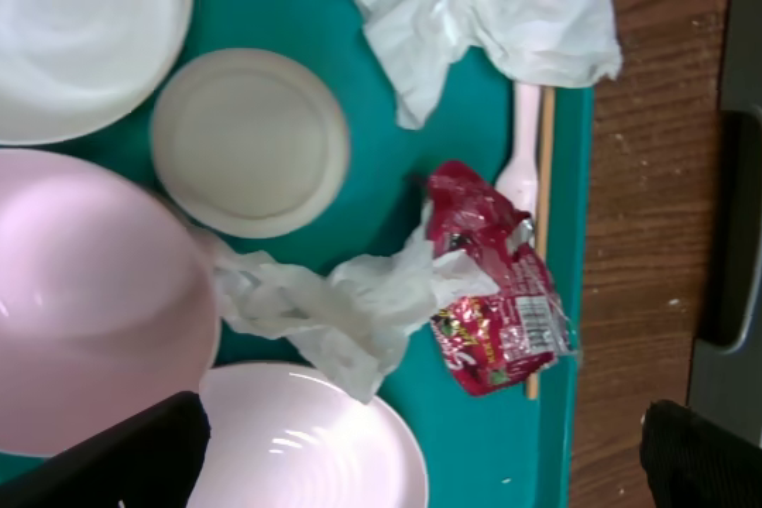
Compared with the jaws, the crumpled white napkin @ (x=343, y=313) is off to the left.
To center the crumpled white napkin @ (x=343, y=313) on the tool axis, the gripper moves 3.8 cm left and 4.7 cm down.
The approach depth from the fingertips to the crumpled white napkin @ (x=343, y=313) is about 11.0 cm.
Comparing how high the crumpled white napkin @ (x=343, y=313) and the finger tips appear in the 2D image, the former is higher.
